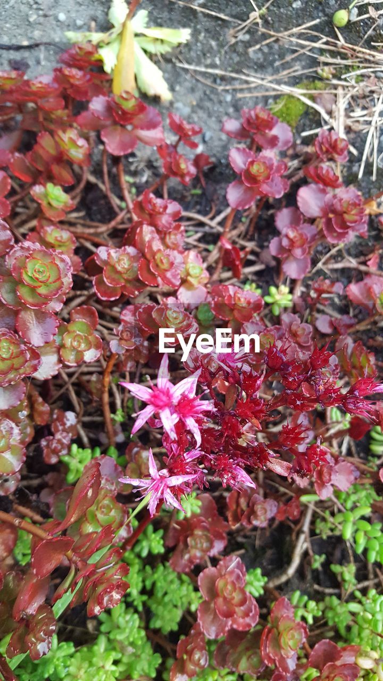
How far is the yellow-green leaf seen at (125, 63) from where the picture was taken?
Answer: Around 0.184 meters
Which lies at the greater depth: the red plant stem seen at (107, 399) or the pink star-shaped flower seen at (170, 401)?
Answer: The red plant stem
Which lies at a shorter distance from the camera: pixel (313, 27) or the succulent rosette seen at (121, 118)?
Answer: The succulent rosette seen at (121, 118)
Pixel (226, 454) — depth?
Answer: Around 0.124 meters
